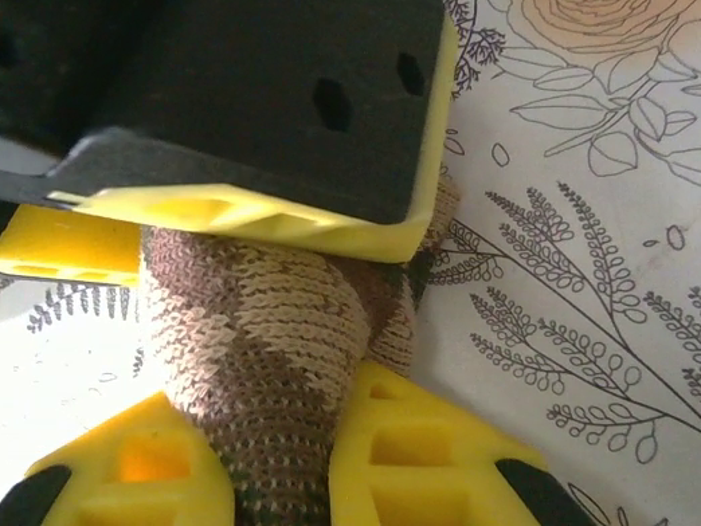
I'm trying to aim at the brown-and-tan argyle sock @ (258, 325) — tell me the sideways and up/down shift. I need it in meters.
0.004 metres left, then 0.026 metres up
